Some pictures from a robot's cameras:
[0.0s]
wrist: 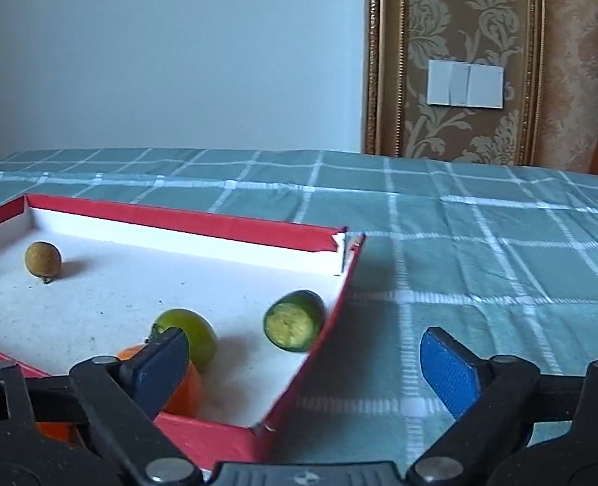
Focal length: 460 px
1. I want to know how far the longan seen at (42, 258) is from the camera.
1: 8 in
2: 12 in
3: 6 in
2: 12 in
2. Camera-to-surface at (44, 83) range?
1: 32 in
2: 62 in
1: 32 in
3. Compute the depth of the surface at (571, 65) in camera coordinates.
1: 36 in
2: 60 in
1: 36 in
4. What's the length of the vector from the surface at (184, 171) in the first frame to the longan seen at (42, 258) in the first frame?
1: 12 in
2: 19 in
1: 12 in
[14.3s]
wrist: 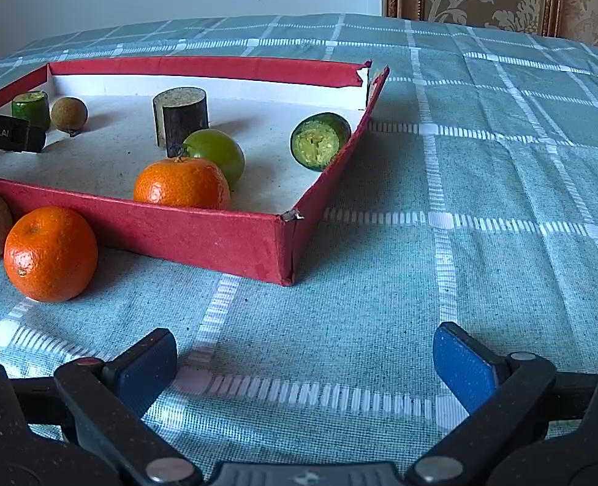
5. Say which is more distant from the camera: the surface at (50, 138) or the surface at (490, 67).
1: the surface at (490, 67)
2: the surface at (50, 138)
1: the surface at (490, 67)
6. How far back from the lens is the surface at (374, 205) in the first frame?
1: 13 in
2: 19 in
2: 19 in
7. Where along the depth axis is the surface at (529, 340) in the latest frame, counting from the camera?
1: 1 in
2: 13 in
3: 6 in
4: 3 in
3: 6 in
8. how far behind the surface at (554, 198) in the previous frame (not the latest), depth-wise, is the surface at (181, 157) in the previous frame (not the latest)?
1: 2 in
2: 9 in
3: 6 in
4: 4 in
3: 6 in
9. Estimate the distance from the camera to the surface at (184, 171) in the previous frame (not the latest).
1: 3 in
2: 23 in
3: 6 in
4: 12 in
2: 23 in
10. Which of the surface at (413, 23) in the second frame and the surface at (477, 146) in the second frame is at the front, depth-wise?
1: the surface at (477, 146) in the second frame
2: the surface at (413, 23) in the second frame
1: the surface at (477, 146) in the second frame
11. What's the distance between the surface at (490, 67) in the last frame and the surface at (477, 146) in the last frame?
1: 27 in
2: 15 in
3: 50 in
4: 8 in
4: 8 in
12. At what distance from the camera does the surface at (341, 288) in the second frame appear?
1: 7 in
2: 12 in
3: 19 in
1: 7 in
